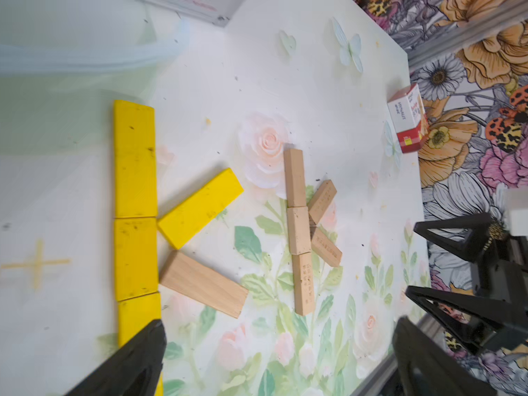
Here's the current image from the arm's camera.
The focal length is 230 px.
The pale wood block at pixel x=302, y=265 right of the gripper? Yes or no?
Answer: yes
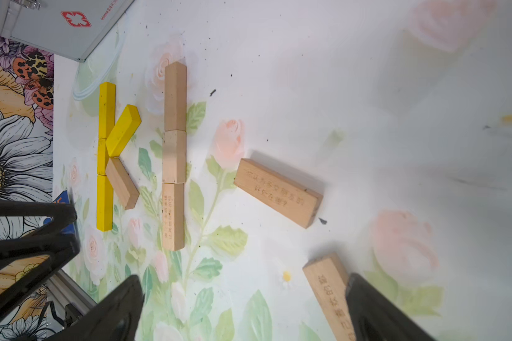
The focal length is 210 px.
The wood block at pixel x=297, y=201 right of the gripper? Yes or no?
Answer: yes
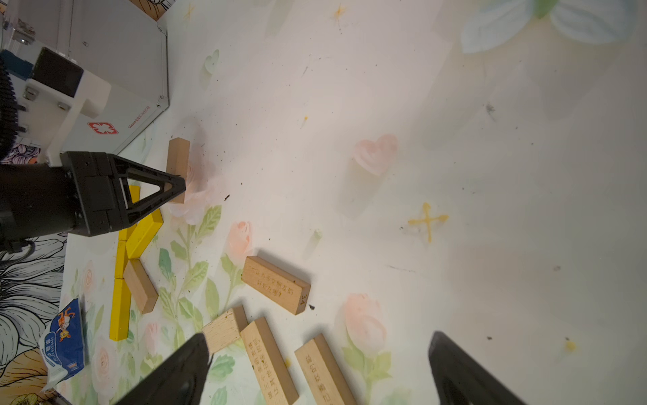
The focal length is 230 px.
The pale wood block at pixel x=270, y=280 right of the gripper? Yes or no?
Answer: no
